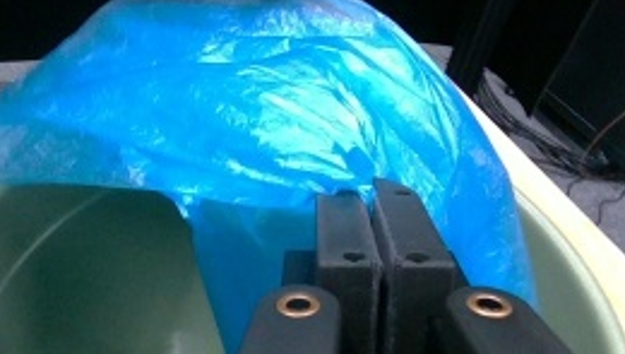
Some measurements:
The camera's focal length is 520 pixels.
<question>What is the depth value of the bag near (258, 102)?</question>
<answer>~13.8 centimetres</answer>
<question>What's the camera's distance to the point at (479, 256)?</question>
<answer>~13.3 centimetres</answer>
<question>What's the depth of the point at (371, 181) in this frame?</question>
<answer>~12.4 centimetres</answer>
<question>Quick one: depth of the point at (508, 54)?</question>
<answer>~155.8 centimetres</answer>
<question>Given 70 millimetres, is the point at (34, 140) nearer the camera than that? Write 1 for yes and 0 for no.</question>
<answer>0</answer>
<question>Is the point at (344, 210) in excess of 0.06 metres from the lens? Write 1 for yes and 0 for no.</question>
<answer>1</answer>
